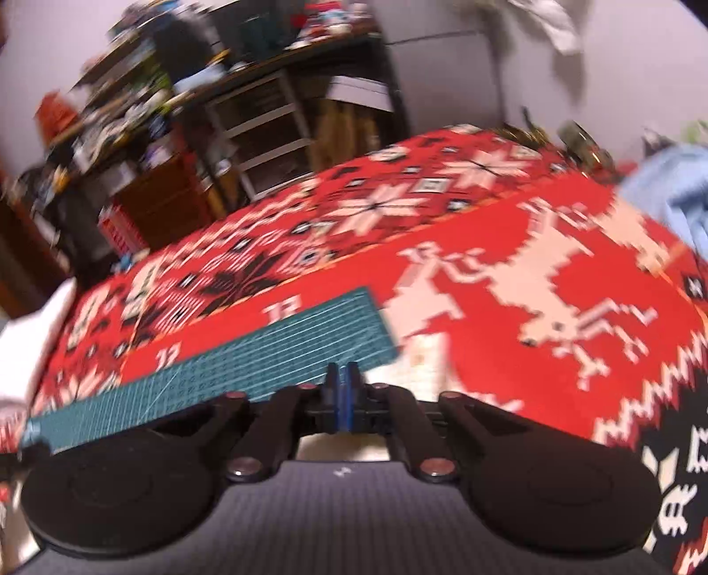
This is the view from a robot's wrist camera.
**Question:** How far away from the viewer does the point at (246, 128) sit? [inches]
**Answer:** Approximately 61.1 inches

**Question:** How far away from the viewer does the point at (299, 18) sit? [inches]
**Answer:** Approximately 49.5 inches

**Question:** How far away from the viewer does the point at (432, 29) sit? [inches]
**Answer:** Approximately 41.0 inches

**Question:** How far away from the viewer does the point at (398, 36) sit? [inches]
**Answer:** Approximately 41.6 inches

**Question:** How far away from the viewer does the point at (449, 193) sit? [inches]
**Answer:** Approximately 11.3 inches

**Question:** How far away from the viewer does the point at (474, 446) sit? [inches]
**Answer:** Approximately 2.5 inches

